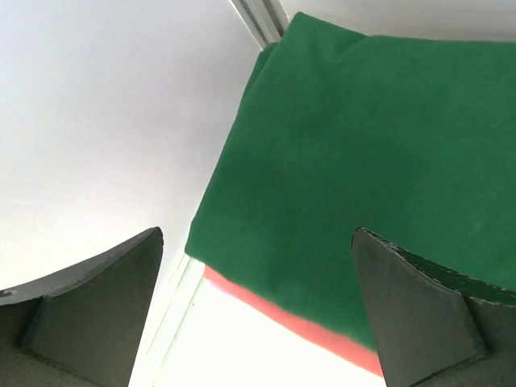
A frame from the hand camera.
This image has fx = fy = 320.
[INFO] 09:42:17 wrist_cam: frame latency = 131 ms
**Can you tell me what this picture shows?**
A dark green cloth lies over a pinkish-red one on a white surface, with two dark gripper fingers at the lower edge of the view.

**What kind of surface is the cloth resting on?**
It is resting on a smooth white surface.

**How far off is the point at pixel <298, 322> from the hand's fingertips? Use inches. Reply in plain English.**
Approximately 4.8 in.

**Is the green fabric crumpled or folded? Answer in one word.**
Folded

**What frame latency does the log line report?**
The log line reports a frame latency of 131 ms.

